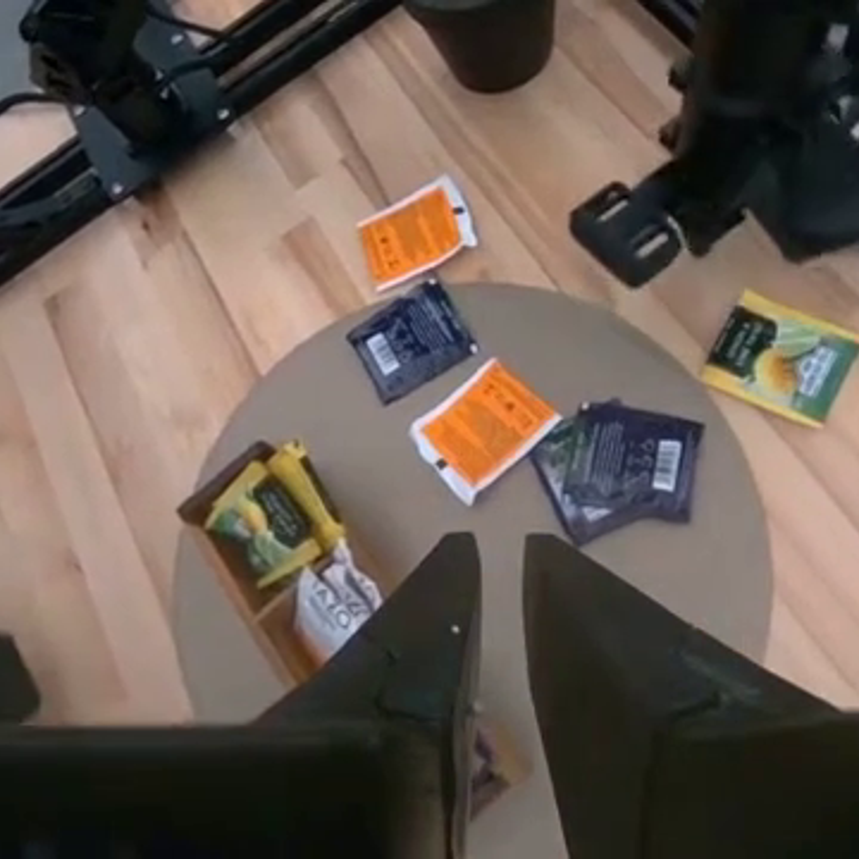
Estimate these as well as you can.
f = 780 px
To decrease the gap between the dark blue tea packet at pixel (409,342) and the yellow-green packet at pixel (781,356) by moving only the dark blue tea packet at pixel (409,342), do I sweep it right or left in the image?
right
To fix the centring error on the yellow-green packet at pixel (781,356), should the camera be rotated left or right?
right
